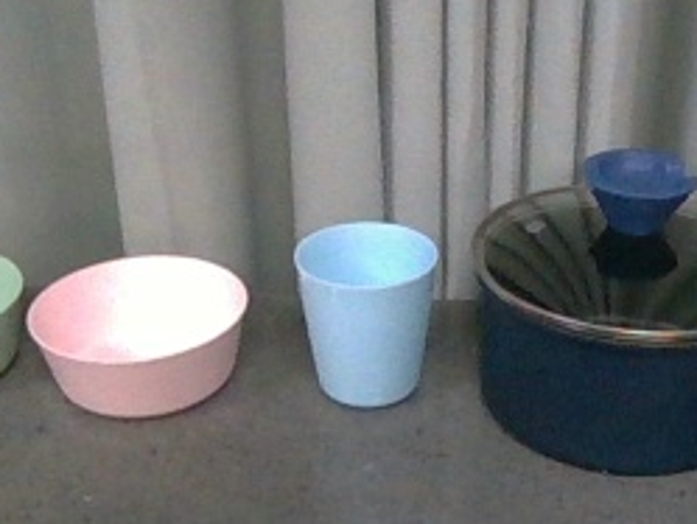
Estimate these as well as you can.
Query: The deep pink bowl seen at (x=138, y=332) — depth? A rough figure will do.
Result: 26 in
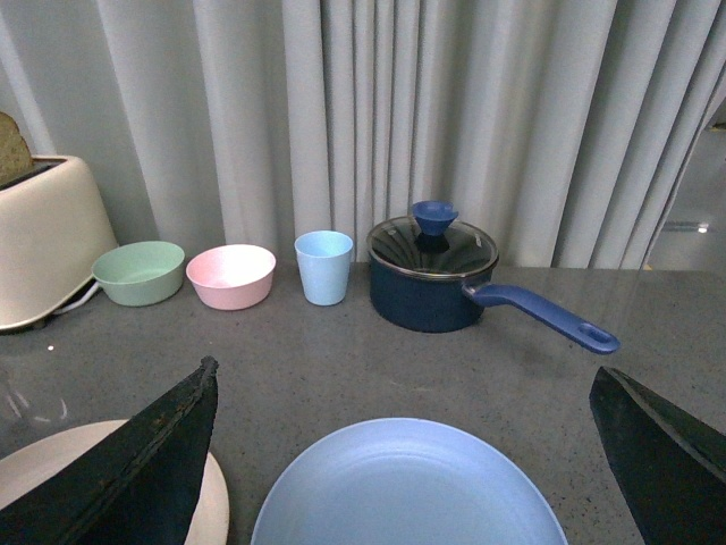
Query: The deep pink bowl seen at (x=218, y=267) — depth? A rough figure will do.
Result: 25 in
